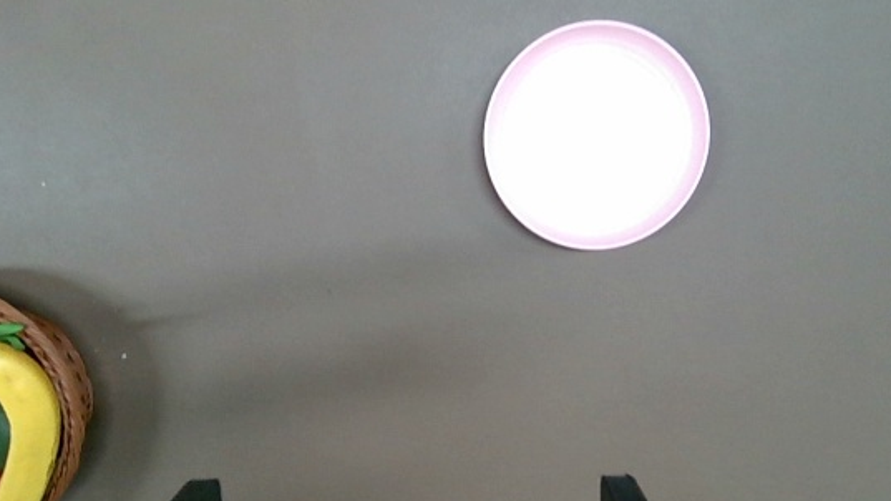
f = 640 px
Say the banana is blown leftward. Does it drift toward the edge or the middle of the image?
The edge.
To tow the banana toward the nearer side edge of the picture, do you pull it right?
No.
